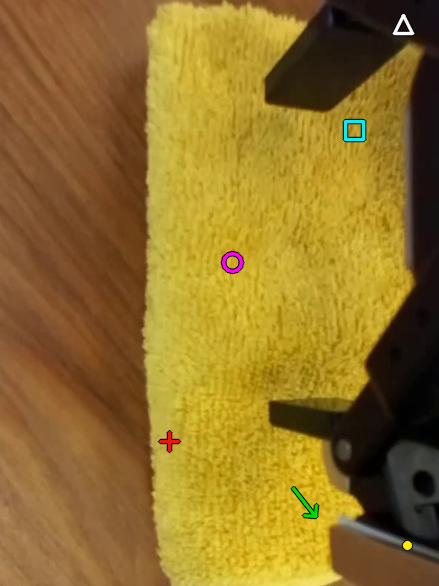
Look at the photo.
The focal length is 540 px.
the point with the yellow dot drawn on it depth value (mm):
89
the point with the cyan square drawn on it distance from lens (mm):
176
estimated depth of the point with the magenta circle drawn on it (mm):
163
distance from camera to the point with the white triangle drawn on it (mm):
91
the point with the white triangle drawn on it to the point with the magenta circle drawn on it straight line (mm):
84
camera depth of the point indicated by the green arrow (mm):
166
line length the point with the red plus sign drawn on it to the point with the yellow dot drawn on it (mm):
83
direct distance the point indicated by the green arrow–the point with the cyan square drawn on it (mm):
123
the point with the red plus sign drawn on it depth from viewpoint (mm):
157
